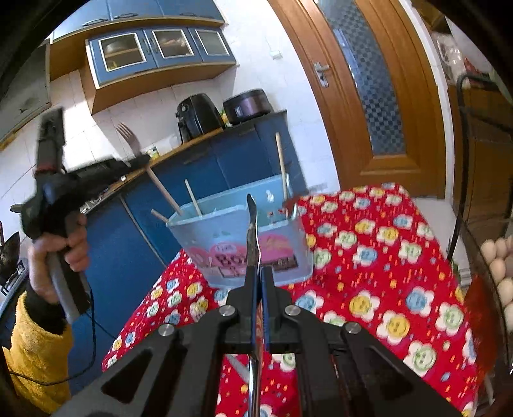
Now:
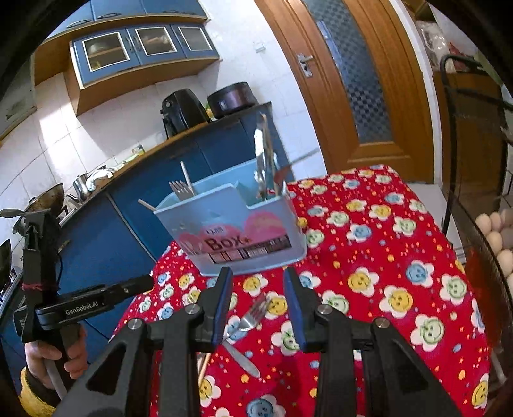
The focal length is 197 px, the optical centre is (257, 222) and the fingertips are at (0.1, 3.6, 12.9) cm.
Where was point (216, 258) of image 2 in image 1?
[225, 272]
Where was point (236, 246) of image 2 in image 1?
[245, 263]
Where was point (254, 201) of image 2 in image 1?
[264, 221]
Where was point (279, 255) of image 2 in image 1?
[285, 273]
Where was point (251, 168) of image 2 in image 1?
[262, 188]
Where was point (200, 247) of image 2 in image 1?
[210, 261]
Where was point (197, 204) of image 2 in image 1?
[208, 222]
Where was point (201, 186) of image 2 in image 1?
[213, 203]
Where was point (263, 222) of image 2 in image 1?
[272, 243]
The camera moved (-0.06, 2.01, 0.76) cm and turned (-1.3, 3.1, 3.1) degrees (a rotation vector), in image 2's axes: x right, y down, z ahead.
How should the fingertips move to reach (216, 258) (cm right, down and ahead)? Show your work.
Same point in image 1: (225, 272)
Lens distortion: small
Corrected for the turn = (225, 272) rotated by (1.3, -3.1, -3.1) degrees = (217, 270)
Parallax in y = 270 - 258 = 12 px
Pixels from centre = 270 - 222 = 48 px
Depth = (focal length * move down - pixels from centre * move ahead) / parallax = (197 * 2.01 - 48 * 0.76) / 12 = (395.97 - 36.48) / 12 = 359.49 / 12 = 30.0 cm
Right of the camera = (x - centre x) * depth / focal length = (216 - 257) * 30.0 / 197 = -6.2 cm
Down from the camera = (y - centre y) * depth / focal length = (258 - 222) * 30.0 / 197 = 5.5 cm
Offset = (right, down, depth) - fingertips = (-6.2, 5.5, 30.0) - (0.1, 3.6, 12.9) = (-6.3, 1.9, 17.1) cm
Would the fingertips close on that exact spot? no
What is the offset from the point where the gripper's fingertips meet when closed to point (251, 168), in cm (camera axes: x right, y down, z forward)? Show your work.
Same point in image 1: (262, 188)
Lens distortion: too large to triangulate
Depth by eye ≈ 26.7 cm
Right of the camera ≈ -0.8 cm
Down from the camera ≈ -7.6 cm
Offset = (right, down, depth) - fingertips = (-0.8, -7.6, 26.7) - (0.1, 3.6, 12.9) = (-0.9, -11.2, 13.8) cm
Would the fingertips close on that exact spot? no
